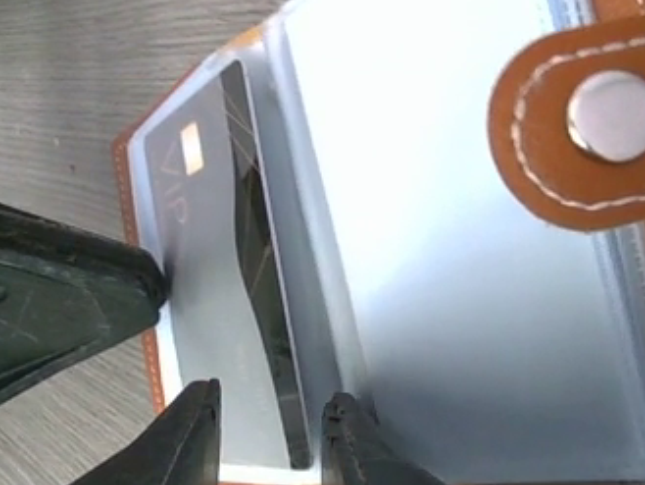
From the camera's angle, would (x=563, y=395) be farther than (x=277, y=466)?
No

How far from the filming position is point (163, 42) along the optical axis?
204mm

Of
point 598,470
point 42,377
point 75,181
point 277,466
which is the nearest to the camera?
point 598,470

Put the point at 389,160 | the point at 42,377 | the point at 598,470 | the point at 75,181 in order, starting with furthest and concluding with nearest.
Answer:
the point at 75,181 > the point at 42,377 > the point at 389,160 > the point at 598,470

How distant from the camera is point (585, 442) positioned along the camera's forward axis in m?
0.11

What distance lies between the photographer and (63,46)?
0.25 metres

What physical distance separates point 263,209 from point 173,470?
71 millimetres

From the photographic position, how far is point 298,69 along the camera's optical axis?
0.15m

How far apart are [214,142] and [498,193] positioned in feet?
0.25

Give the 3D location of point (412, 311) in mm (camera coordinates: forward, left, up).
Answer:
(134, -15, -12)

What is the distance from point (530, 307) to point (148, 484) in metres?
0.06

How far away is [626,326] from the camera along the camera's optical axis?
106 mm

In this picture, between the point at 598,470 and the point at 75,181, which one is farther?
the point at 75,181

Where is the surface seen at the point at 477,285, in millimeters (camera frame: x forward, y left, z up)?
(123, -24, -7)

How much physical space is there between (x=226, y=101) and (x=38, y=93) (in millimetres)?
127

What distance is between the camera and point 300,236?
0.15 metres

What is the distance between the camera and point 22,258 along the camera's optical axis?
0.560 feet

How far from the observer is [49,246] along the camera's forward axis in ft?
0.58

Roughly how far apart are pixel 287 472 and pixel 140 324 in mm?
53

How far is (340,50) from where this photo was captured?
144 mm

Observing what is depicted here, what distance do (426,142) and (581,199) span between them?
0.147 ft

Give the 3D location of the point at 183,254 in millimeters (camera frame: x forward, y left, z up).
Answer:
(188, 34, -3)

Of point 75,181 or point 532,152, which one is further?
point 75,181
